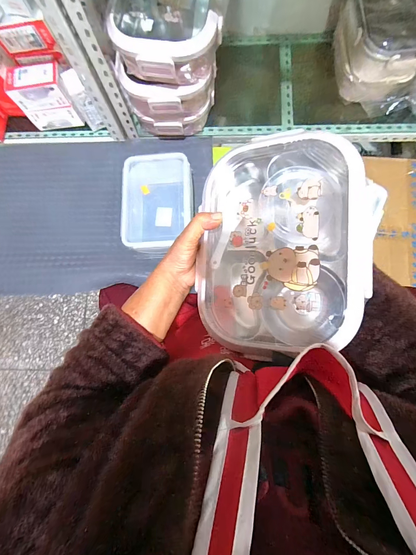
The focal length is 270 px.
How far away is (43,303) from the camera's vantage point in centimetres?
111.3

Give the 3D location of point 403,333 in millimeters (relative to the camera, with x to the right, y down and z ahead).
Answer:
(226, 65, 311)

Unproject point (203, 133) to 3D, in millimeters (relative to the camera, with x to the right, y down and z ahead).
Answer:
(-11, -369, 689)

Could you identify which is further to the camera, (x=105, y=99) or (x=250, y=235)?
(x=105, y=99)

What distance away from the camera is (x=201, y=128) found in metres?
0.67

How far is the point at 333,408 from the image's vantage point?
0.677 ft

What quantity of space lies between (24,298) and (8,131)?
2.152 ft

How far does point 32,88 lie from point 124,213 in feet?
1.17

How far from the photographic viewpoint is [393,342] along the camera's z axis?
1.026 feet

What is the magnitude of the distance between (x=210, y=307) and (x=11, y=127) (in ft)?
2.56

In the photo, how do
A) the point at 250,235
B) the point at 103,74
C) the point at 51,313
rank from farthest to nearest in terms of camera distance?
the point at 51,313, the point at 103,74, the point at 250,235

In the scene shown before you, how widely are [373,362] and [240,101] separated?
0.94 meters

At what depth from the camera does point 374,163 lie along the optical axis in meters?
0.80

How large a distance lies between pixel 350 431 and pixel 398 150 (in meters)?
1.19

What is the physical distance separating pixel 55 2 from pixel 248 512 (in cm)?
65.2

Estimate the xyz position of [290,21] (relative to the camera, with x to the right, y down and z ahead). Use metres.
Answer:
(0.217, -0.670, 0.702)

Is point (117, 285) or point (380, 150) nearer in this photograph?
point (117, 285)

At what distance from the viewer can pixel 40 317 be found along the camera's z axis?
3.627 feet

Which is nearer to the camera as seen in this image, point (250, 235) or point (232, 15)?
point (250, 235)

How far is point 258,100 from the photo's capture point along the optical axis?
0.92 m

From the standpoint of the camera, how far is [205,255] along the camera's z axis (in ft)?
1.15

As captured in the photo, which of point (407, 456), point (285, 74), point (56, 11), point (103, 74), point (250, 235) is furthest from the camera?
point (285, 74)

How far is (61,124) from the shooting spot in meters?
0.69
